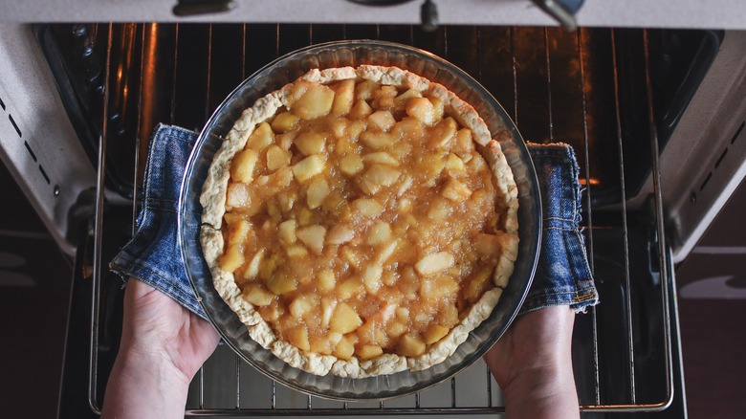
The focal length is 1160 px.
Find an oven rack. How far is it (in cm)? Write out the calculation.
Pixel: (481, 77)
Edge pixels: (94, 230), (663, 215)
Size in the image = sqrt((663 - 94)^2 + (230 - 215)^2) = 569 px
Actual size: about 50.3 cm
Depth = focal length * actual size / size in the image = 1160 * 50.3 / 569 = 102.5 cm
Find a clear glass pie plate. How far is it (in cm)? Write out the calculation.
Pixel: (284, 77)
Edge pixels: (347, 43), (373, 399)
Size in the image = sqrt((373 - 347)^2 + (399 - 43)^2) = 357 px
Actual size: about 27.1 cm
Depth = focal length * actual size / size in the image = 1160 * 27.1 / 357 = 88.1 cm
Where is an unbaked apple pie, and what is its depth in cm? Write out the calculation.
Pixel: (362, 221)
Edge pixels: (204, 209), (516, 232)
Size in the image = sqrt((516 - 204)^2 + (232 - 209)^2) = 313 px
Actual size: about 23.2 cm
Depth = focal length * actual size / size in the image = 1160 * 23.2 / 313 = 86.0 cm
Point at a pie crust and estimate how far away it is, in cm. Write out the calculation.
Pixel: (252, 312)
Edge pixels: (203, 240), (515, 209)
Size in the image = sqrt((515 - 203)^2 + (240 - 209)^2) = 314 px
Actual size: about 23.5 cm
Depth = focal length * actual size / size in the image = 1160 * 23.5 / 314 = 86.8 cm
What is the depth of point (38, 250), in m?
1.142
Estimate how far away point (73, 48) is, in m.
0.926
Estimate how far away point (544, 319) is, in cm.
92.1
